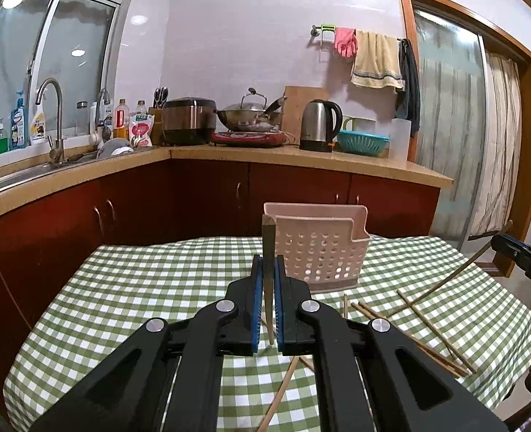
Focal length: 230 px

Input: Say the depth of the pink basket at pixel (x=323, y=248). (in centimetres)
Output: 34.8 centimetres
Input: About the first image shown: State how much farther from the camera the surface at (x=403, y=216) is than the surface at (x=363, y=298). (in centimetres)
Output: 35.8 centimetres
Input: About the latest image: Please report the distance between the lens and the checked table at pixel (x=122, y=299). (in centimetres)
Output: 31.5 centimetres
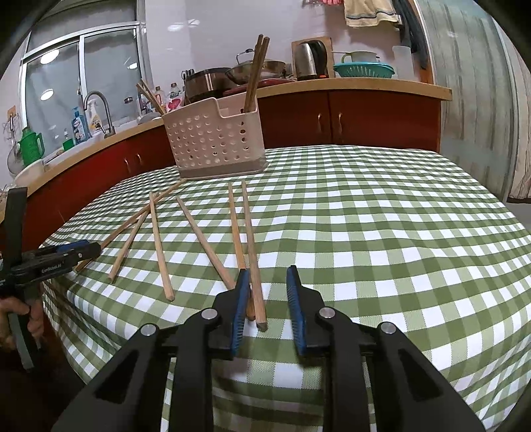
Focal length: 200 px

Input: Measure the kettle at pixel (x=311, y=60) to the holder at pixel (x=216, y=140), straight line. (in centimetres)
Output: 70.1 centimetres
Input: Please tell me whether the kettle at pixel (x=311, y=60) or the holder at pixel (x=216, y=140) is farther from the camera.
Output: the kettle
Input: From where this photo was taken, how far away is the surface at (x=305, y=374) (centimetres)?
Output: 8.1 centimetres
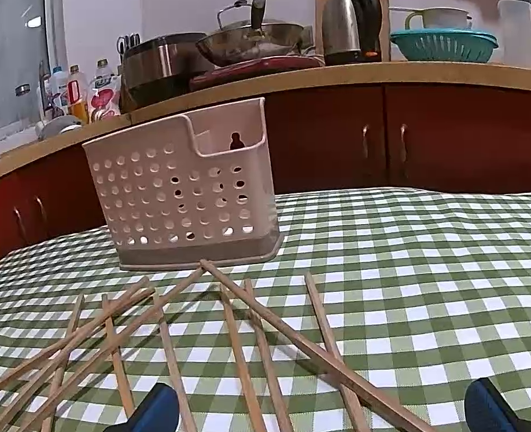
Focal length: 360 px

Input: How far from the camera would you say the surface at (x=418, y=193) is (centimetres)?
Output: 43.6 centimetres
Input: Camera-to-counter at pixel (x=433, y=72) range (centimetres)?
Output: 53.0 centimetres
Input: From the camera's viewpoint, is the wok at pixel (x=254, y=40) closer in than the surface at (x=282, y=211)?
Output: nope
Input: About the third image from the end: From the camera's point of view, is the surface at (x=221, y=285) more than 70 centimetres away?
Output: nope
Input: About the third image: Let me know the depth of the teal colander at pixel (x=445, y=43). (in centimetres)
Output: 73.0 centimetres
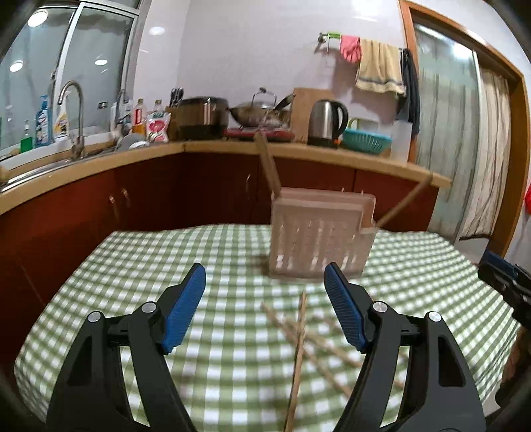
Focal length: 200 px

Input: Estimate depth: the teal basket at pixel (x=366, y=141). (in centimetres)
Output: 85.7 centimetres
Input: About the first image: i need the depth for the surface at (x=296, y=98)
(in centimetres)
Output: 114.9 centimetres
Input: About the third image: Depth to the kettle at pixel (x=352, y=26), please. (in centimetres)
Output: 77.4 centimetres
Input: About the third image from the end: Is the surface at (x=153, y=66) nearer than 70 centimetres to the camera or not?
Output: nope
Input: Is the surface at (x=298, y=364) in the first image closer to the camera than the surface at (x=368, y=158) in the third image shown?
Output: yep
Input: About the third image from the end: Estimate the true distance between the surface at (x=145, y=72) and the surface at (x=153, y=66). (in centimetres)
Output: 9.1 centimetres
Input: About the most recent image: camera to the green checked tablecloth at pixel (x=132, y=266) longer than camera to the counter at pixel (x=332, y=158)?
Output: nope
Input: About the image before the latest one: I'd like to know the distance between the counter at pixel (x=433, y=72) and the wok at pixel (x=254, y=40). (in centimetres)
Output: 54.9 centimetres
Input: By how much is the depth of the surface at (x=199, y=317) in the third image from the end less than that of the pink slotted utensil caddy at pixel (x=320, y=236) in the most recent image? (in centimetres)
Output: 23.3 centimetres
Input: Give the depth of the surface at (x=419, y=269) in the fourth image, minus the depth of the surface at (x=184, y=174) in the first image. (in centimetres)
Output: -52.5 centimetres
